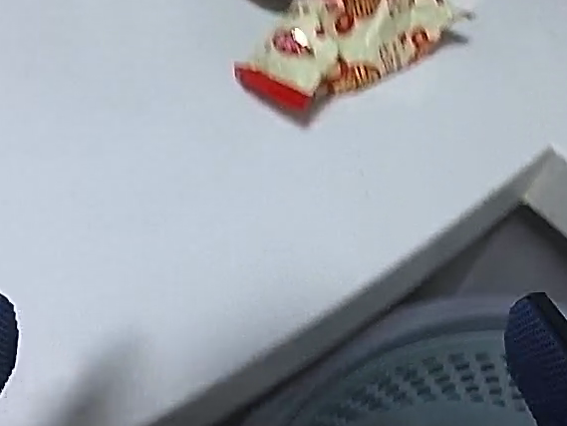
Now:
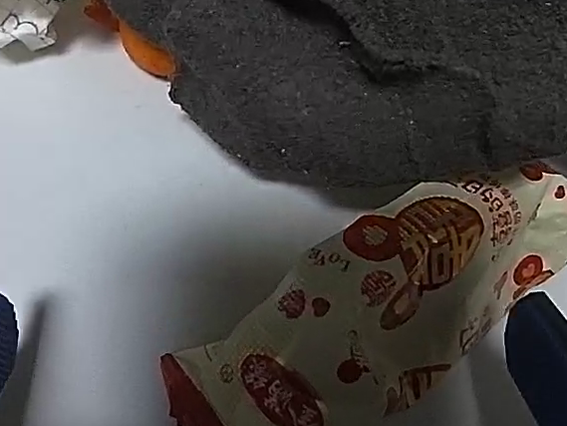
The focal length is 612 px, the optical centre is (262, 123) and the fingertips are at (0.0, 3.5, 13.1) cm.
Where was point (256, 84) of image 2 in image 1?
out of view
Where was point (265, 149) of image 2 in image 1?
out of view
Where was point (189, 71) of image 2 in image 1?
out of view
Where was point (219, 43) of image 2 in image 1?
out of view
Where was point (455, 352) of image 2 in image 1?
[381, 65]
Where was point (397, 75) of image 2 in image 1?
out of view
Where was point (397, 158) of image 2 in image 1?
out of view
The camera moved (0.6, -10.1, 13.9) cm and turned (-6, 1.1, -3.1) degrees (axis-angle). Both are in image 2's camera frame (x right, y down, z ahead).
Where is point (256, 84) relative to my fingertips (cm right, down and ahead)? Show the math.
Same point in image 1: out of view, so can't triangulate
Depth ~ 12.4 cm
Right of the camera = (x - centre x) * depth / focal length = (256 - 262) * 12.4 / 612 = -0.1 cm
Down from the camera = (y - centre y) * depth / focal length = (84 - 123) * 12.4 / 612 = -0.8 cm
From the fingertips = (right, down, depth) - fingertips = (-0.1, -0.8, 12.4) - (0.0, 3.5, 13.1) = (-0.1, -4.3, -0.7) cm
Between the fingers? no
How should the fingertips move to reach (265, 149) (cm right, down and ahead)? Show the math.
Same point in image 1: out of view, so can't triangulate
Depth ~ 13.8 cm
Right of the camera = (x - centre x) * depth / focal length = (265 - 262) * 13.8 / 612 = 0.1 cm
Down from the camera = (y - centre y) * depth / focal length = (149 - 123) * 13.8 / 612 = 0.6 cm
From the fingertips = (right, down, depth) - fingertips = (0.1, 0.6, 13.8) - (0.0, 3.5, 13.1) = (0.1, -2.9, 0.7) cm
Between the fingers? no
